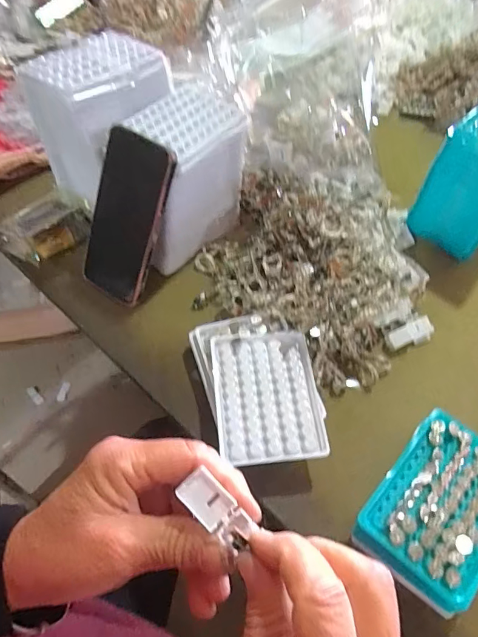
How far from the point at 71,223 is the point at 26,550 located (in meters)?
0.406

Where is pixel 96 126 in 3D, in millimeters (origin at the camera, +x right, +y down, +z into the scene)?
(-143, -192, 476)

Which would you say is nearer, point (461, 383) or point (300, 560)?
point (300, 560)

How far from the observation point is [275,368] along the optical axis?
0.424 m

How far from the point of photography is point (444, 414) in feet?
1.243

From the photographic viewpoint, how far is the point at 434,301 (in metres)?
0.514

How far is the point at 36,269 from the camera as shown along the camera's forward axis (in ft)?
1.676

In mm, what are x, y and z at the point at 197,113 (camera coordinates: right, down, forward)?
(-43, -217, 498)

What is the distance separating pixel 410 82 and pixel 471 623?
0.805m

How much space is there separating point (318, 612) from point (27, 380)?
1.217 meters

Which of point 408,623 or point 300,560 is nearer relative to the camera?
point 300,560

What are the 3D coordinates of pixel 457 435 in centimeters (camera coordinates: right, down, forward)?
(19.0, 10.2, 36.9)

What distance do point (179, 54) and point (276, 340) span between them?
690 mm

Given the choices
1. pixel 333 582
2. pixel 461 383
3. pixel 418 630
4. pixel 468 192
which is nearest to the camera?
pixel 333 582

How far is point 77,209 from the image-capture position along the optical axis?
534mm

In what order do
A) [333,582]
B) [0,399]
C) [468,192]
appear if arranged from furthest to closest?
[0,399] > [468,192] > [333,582]

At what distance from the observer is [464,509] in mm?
331

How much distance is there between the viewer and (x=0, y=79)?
0.691 metres

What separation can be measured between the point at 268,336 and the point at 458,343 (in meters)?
0.222

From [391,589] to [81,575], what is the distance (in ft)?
0.473

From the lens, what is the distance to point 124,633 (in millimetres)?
388

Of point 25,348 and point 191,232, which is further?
point 25,348

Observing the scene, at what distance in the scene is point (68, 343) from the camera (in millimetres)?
1260
